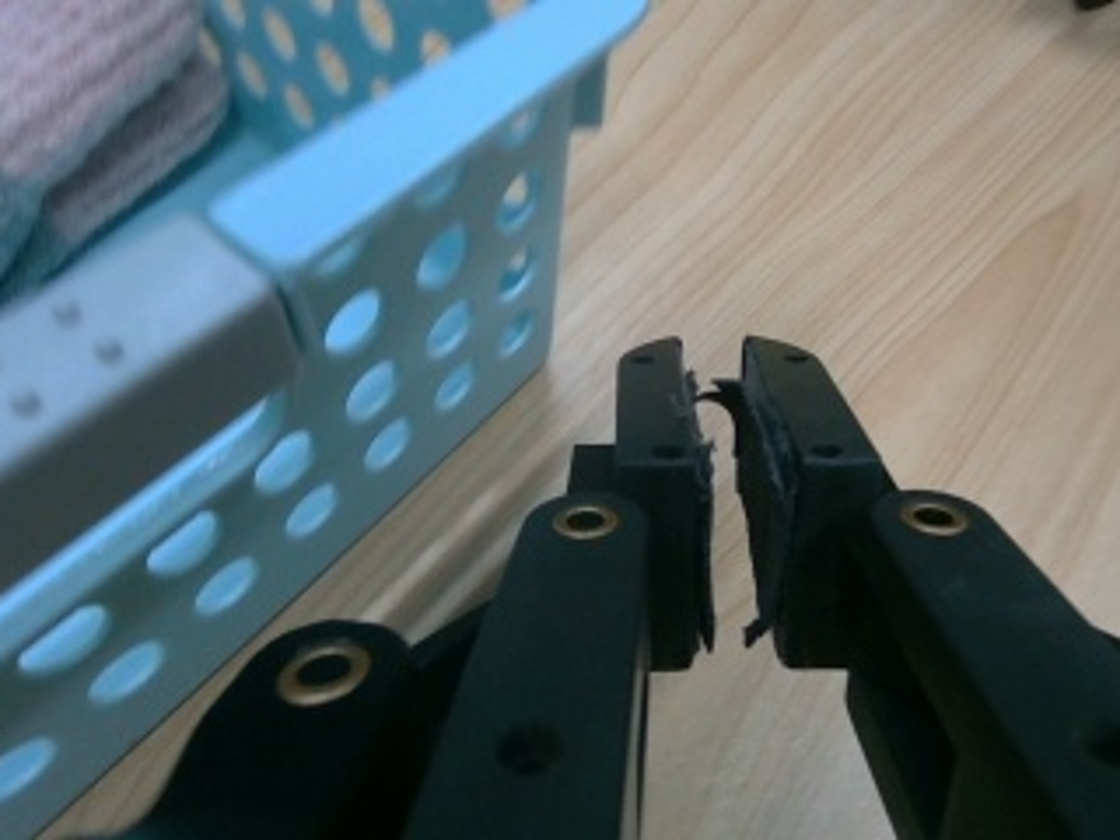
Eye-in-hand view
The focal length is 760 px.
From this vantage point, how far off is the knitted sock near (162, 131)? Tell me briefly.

From where the picture was taken, the knitted sock near (162, 131) is about 162 mm away.

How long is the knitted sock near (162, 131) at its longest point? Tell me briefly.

Measured along its longest side, the knitted sock near (162, 131) is about 60 mm.

